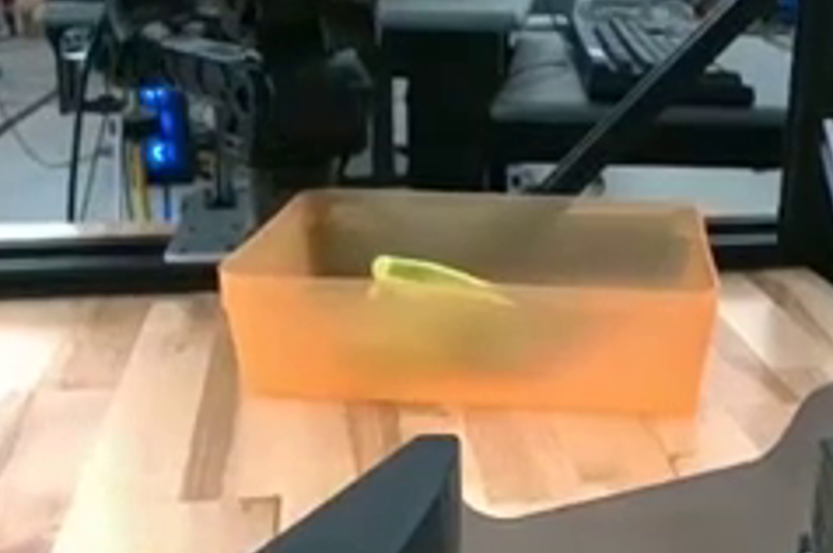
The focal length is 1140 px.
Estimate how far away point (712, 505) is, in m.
0.407
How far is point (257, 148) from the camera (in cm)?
71.0
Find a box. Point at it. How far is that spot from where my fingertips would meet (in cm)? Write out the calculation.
Where the fingertips would meet: pixel (639, 480), depth ≈ 11.0 cm
Box: pixel (512, 302), depth ≈ 55.9 cm
Ahead = object depth − fingertip depth = 55.9 − 11.0 = 44.9 cm
Right of the fingertips ≈ -2.1 cm
Down from the fingertips ≈ -0.9 cm
Total distance = √(ahead² + right² + down²) = √(44.9² + (-2.1)² + (-0.9)²) = 45.0 cm
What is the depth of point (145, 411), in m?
0.569
